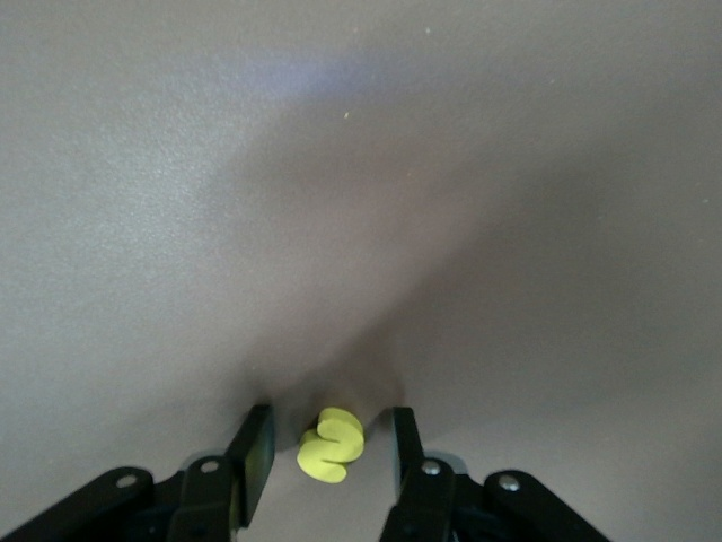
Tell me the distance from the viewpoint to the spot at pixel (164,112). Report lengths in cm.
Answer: Depth: 13.1 centimeters.
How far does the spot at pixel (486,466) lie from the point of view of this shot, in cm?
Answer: Its depth is about 16.5 centimeters.
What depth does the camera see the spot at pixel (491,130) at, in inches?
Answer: Estimated at 5.4 inches.
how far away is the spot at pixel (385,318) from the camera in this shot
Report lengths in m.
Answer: 0.149 meters or so.
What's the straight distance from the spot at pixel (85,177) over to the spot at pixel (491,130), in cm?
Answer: Close to 12.7 centimeters.
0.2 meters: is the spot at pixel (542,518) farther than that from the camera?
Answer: nope
